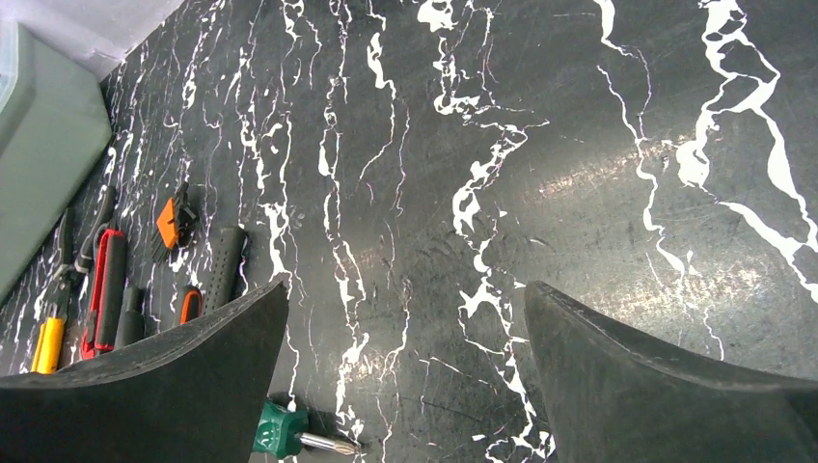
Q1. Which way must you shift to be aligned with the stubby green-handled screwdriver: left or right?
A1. left

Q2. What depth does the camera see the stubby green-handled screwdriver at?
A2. 22.9 centimetres

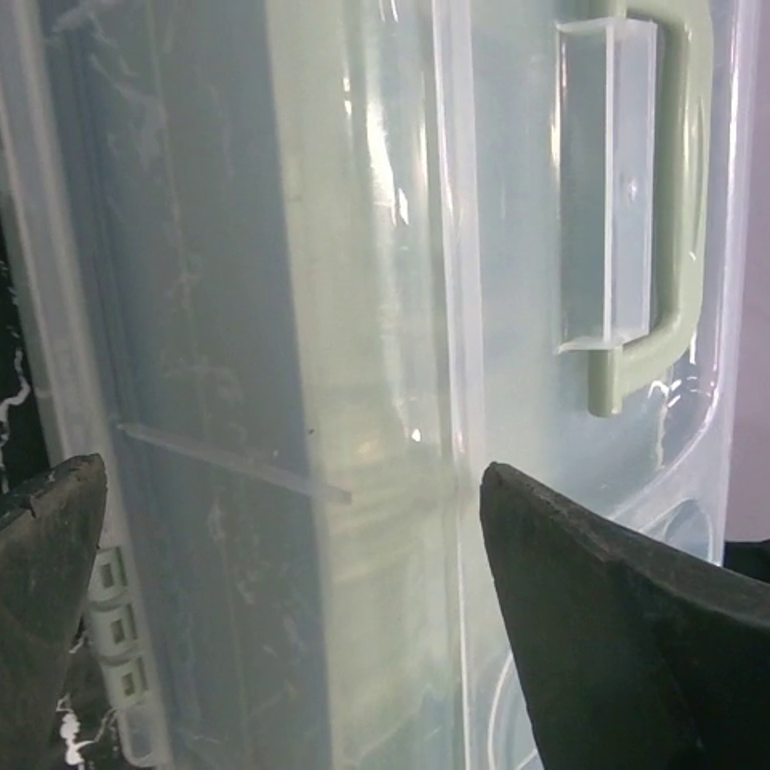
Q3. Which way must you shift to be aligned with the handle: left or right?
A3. right

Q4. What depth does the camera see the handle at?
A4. 19.5 centimetres

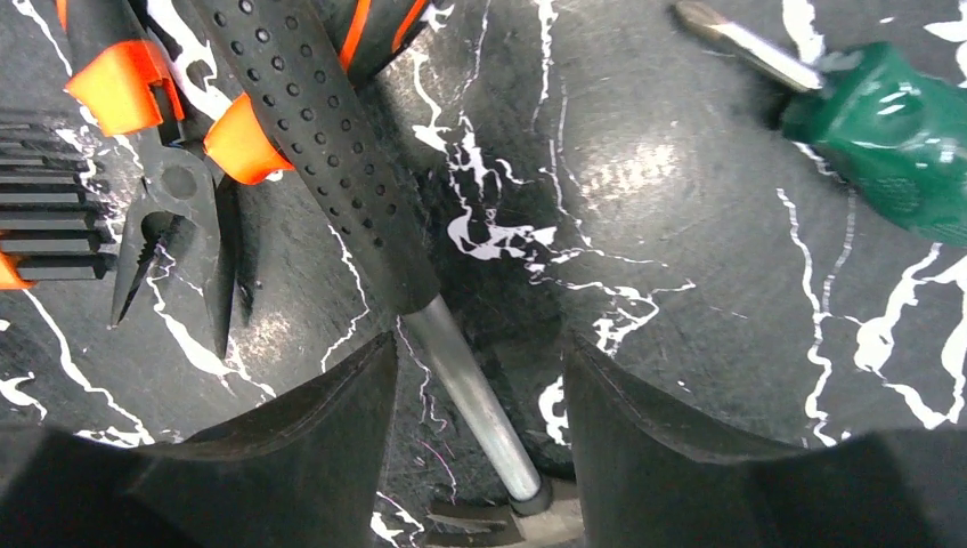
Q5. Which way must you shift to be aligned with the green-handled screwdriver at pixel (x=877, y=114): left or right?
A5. right

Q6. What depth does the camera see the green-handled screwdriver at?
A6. 10.8 centimetres

